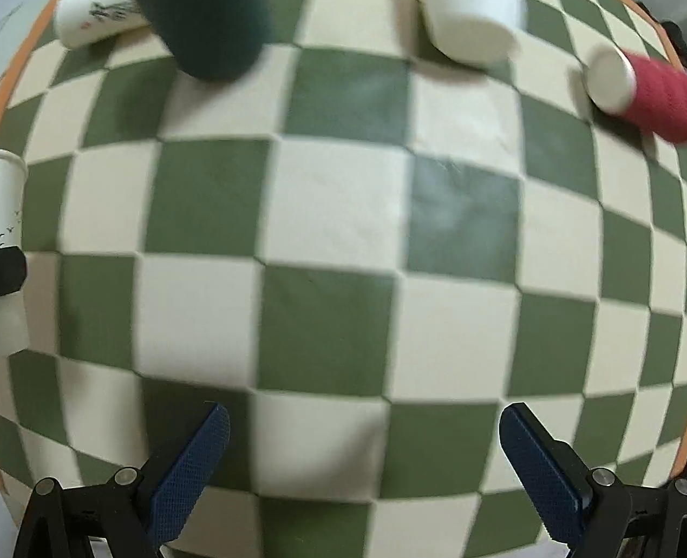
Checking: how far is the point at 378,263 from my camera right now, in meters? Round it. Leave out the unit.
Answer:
0.19
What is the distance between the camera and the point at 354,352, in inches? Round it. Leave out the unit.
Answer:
7
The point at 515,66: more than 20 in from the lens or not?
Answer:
no
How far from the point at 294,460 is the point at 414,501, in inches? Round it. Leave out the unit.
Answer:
3
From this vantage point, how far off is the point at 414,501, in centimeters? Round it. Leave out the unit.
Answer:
19
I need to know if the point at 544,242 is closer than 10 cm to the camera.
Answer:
no
